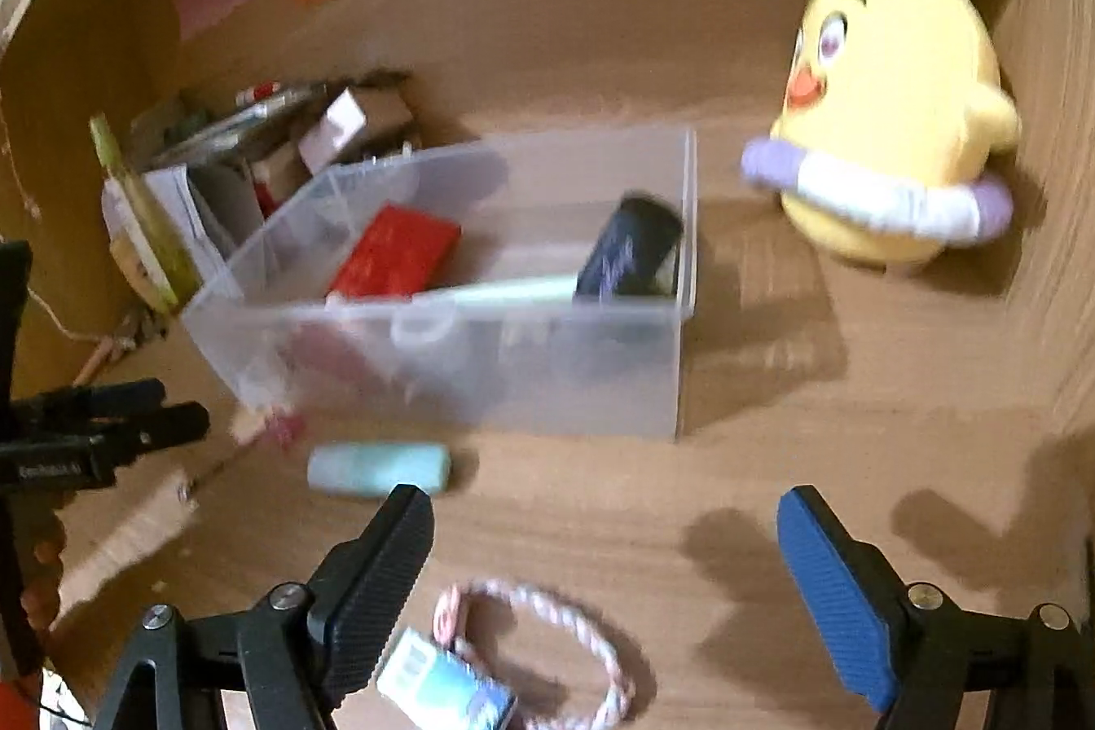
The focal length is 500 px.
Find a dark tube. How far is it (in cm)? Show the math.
Pixel: (626, 246)
Edge pixels: (598, 239), (658, 269)
Apparent size = √((658 - 598)² + (269 - 239)²) = 67 px
True size ≈ 2.4 cm
Distance from the camera = focal length · true size / apparent size = 500 · 2.4 / 67 = 17.9 cm
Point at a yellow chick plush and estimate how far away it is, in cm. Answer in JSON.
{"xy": [887, 107], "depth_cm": 18.4}
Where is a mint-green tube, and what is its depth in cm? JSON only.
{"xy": [380, 468], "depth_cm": 20.1}
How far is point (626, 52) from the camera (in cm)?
32.3
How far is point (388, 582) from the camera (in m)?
0.082
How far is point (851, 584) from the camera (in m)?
0.073
